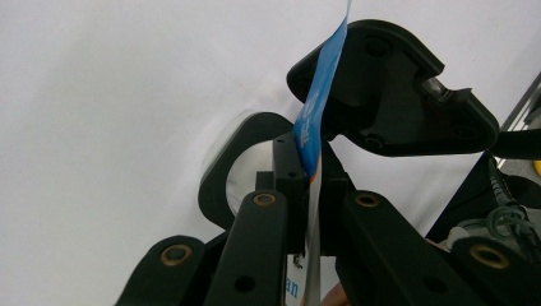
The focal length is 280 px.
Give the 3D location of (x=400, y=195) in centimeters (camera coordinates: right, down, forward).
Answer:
(13.1, 4.3, 28.0)

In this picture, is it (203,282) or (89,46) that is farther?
(89,46)

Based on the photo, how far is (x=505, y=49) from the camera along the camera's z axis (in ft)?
0.914

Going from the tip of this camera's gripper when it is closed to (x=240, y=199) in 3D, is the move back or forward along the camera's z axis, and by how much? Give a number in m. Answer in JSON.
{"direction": "forward", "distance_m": 0.050}

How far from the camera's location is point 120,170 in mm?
221

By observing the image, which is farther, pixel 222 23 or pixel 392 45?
pixel 222 23

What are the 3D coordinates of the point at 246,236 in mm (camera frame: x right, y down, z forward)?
(-5, 19, 63)

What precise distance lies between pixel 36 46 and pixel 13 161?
8.6 cm

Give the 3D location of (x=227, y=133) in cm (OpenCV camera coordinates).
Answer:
(-3.6, -1.7, 23.4)

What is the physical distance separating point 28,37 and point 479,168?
49.9 cm

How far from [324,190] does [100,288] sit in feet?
0.789

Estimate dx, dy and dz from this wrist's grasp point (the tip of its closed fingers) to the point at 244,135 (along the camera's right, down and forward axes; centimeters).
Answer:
(-2.4, -1.7, 4.2)

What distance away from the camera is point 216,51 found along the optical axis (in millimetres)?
222

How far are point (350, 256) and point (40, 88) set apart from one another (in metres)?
0.240

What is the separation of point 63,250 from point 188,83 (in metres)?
0.168

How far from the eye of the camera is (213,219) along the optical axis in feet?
0.522

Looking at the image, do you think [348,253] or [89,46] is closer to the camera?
[348,253]

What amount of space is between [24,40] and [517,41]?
1.425 feet

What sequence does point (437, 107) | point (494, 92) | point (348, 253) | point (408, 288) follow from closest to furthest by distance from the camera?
1. point (408, 288)
2. point (348, 253)
3. point (437, 107)
4. point (494, 92)

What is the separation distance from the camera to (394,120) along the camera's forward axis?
124mm

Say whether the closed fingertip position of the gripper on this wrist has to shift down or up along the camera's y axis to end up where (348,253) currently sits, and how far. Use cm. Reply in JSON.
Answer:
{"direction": "down", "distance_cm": 2.0}

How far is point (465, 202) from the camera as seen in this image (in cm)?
37.7

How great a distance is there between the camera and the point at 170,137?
0.225m

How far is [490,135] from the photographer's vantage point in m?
0.097

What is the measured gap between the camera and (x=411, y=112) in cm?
11.2

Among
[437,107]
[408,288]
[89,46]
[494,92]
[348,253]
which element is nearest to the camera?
[408,288]

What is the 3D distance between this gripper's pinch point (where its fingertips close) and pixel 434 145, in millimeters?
64
